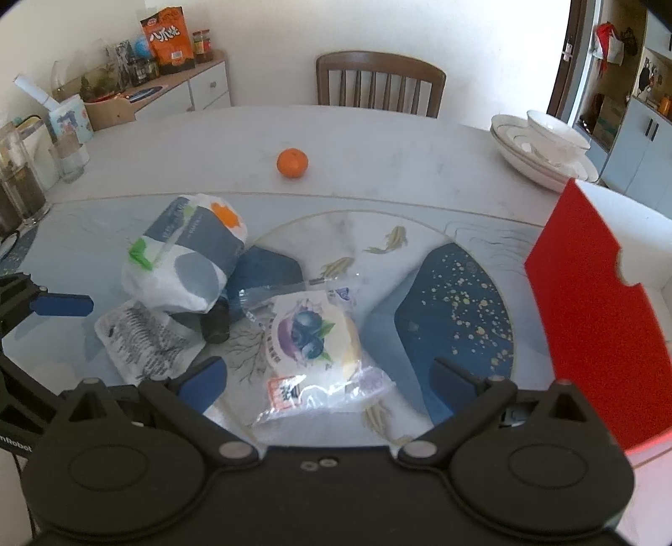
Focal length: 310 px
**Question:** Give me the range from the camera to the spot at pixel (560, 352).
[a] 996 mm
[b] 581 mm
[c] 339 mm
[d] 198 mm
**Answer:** d

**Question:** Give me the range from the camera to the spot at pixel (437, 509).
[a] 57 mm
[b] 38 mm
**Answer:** b

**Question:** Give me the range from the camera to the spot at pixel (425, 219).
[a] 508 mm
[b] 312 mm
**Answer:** b

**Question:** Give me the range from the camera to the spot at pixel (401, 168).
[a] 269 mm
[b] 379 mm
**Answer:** b

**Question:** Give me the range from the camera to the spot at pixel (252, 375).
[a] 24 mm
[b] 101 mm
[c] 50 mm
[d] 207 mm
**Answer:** d

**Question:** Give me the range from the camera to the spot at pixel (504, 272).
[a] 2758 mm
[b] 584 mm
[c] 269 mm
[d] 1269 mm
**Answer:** c

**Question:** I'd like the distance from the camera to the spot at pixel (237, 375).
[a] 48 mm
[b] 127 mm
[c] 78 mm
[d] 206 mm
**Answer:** d

